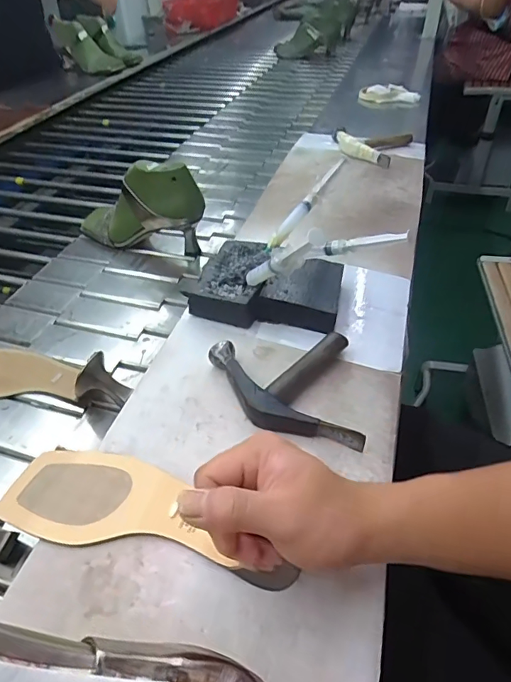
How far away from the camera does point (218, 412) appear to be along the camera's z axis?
437mm

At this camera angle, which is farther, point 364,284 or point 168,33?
point 168,33

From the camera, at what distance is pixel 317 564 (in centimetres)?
26.4

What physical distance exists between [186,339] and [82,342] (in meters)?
0.169

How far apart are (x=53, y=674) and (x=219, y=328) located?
1.203 ft

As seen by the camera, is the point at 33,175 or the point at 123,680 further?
the point at 33,175

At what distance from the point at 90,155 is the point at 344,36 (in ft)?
5.055

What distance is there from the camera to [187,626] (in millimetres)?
312

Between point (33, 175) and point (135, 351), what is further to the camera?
point (33, 175)

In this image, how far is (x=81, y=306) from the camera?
65.9cm

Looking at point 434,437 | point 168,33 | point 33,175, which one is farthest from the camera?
point 168,33

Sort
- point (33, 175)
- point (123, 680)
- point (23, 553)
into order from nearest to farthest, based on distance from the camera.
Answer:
1. point (123, 680)
2. point (23, 553)
3. point (33, 175)

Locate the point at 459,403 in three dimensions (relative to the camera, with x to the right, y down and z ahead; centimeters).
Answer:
(57.3, 17.4, 132.0)

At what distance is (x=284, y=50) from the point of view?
1.882 m

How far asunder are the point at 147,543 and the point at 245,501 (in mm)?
132

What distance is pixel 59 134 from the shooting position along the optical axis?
1235 mm

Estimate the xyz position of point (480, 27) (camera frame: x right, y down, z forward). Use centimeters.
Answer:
(99.4, -138.2, 207.2)

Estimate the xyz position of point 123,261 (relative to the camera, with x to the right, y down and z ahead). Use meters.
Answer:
(-0.212, -0.128, 0.752)

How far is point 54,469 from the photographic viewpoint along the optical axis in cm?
39.4

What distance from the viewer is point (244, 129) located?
1.206m

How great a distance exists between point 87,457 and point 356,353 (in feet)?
0.919

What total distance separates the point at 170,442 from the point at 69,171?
2.773 ft

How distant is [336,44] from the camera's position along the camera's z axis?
198.8cm
